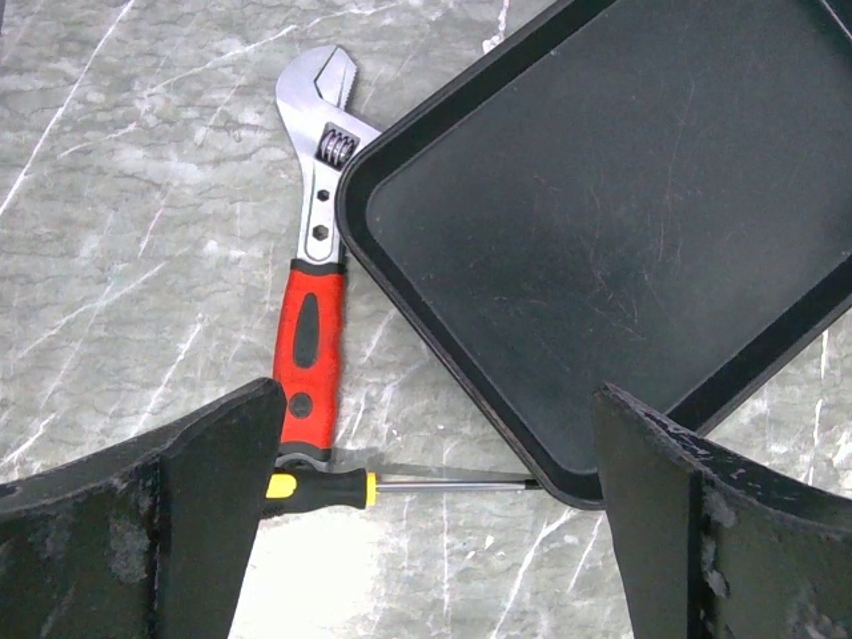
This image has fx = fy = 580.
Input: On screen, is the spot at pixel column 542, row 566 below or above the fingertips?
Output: below
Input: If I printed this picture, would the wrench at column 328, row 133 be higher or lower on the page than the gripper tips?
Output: higher
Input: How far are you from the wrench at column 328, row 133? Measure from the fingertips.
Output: 0.219m
